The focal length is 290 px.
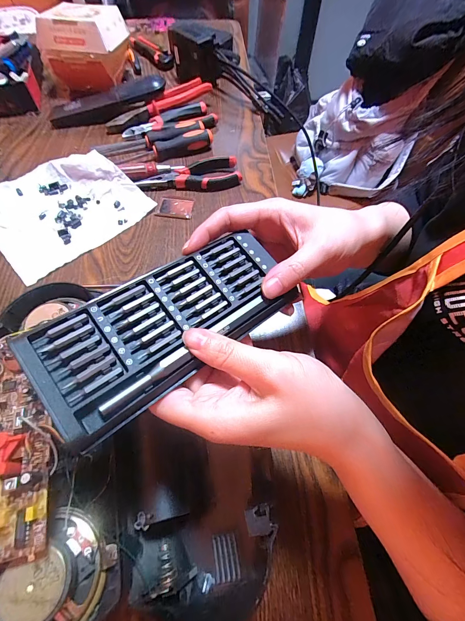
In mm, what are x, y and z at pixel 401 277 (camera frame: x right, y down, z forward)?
(143, -28, 242)

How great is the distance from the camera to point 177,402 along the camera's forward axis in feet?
0.49

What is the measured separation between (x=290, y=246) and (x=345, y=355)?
0.16 metres

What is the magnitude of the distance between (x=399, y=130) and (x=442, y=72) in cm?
11.7

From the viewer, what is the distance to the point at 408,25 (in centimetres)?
55.4

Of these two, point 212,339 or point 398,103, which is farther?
point 398,103

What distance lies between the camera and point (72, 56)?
1.552 feet

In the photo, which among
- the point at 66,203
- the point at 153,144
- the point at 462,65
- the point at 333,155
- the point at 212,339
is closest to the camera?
the point at 212,339

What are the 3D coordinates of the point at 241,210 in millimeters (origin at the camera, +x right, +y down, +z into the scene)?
(6, -70, 200)

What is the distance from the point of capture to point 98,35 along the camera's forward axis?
459mm

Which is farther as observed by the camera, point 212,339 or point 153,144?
point 153,144

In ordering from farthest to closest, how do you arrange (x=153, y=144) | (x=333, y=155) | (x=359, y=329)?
(x=333, y=155), (x=153, y=144), (x=359, y=329)

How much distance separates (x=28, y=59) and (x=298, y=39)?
134.6 cm

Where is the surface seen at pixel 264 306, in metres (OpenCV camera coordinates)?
(0.021, -0.002, 0.184)

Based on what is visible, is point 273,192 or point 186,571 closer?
point 186,571

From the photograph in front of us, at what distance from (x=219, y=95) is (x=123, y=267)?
1.309 feet

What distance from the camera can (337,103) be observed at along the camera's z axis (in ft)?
2.36

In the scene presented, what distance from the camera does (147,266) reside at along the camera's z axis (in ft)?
1.17

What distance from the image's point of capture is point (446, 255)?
0.20m

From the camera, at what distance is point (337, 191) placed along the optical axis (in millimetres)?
800

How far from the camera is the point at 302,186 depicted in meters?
0.80

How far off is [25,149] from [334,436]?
591 mm

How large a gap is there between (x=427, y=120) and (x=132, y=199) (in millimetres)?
722
